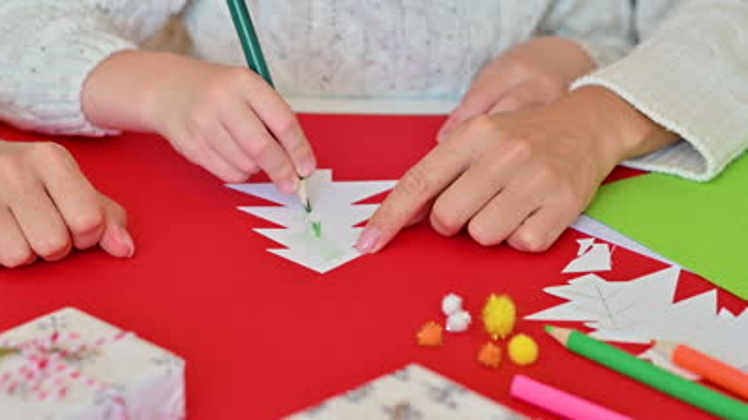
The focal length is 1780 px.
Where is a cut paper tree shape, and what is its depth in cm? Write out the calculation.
Position in the image: (319, 224)
Edge pixels: (242, 210), (372, 214)
Apparent span = √((372 - 242)² + (214 - 210)²) = 130 px
True span ≈ 7.5 cm
Distance = focal length × true span / apparent span = 1780 × 7.5 / 130 = 102.7 cm
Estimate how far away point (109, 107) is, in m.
1.139
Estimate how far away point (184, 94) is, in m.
1.099
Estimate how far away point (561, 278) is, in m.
0.977
